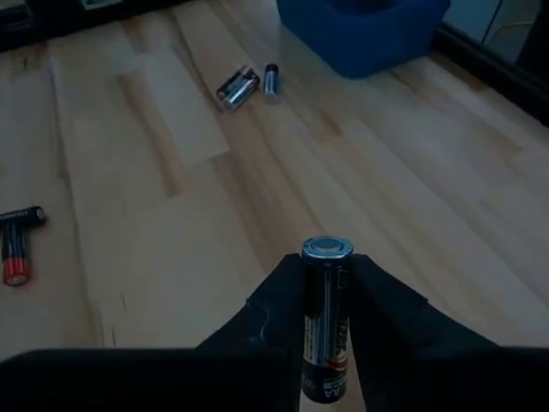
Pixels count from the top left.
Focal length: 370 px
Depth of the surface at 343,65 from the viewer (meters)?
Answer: Around 0.366 m
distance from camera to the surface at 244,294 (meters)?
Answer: Around 0.240 m
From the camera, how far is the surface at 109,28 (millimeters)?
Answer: Around 483 mm
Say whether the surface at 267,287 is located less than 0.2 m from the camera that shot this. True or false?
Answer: True
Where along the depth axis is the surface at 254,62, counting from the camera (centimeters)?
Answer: Around 40.7 cm
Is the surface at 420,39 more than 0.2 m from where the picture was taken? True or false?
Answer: True
